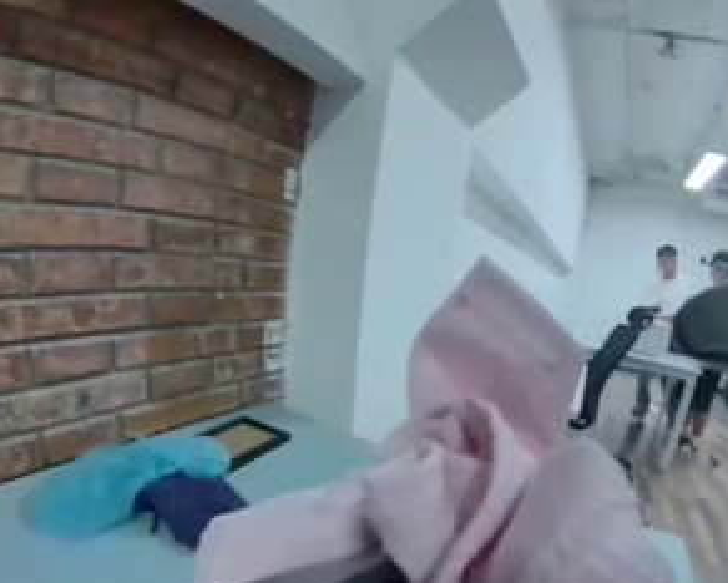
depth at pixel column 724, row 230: 367.4 cm
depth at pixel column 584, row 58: 269.8 cm
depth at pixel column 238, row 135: 66.9 cm
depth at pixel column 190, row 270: 63.0 cm
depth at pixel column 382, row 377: 79.4 cm
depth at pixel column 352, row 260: 72.7 cm
